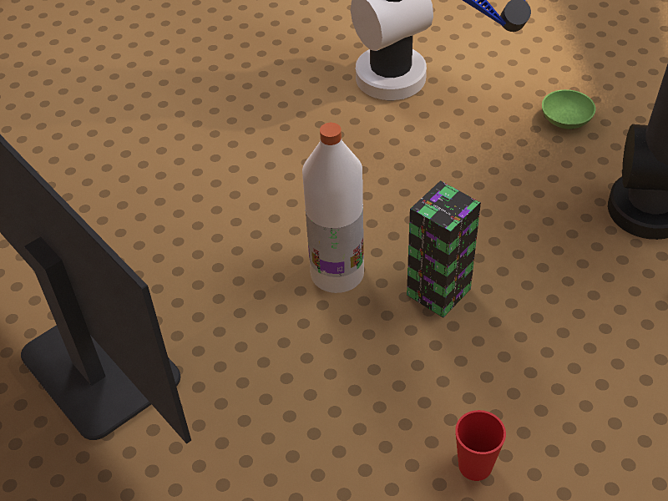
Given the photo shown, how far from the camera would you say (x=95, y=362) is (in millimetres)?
1425

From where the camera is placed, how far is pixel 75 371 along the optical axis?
1.47m

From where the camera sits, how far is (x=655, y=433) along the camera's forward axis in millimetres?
1377

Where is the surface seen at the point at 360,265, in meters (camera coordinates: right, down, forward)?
(0.042, 0.023, 1.545)

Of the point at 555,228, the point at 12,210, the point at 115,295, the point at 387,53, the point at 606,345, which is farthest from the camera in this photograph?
the point at 387,53

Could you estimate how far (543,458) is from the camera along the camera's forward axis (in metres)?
1.36

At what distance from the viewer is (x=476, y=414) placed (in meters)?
1.31

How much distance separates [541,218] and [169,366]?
77.6 cm

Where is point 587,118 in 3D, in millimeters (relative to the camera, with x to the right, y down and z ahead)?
(470, -245, 1800)

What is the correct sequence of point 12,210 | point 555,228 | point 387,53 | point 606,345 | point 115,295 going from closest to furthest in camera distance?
1. point 115,295
2. point 12,210
3. point 606,345
4. point 555,228
5. point 387,53

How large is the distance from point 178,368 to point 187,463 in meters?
0.16

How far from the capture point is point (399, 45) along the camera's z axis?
71.15 inches

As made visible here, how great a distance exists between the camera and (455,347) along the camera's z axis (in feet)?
4.88

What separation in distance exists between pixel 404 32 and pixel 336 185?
50.9 cm

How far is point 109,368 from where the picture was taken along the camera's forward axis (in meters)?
1.47

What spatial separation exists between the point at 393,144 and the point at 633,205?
1.450 ft

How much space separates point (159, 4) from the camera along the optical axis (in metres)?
2.10

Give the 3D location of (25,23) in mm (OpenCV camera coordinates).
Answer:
(-659, -484, 2076)

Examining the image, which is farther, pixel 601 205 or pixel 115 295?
pixel 601 205

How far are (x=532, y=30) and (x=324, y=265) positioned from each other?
80.0cm

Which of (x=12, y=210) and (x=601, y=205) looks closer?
(x=12, y=210)

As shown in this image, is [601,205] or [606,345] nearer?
[606,345]

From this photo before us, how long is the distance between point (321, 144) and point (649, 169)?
0.54 m
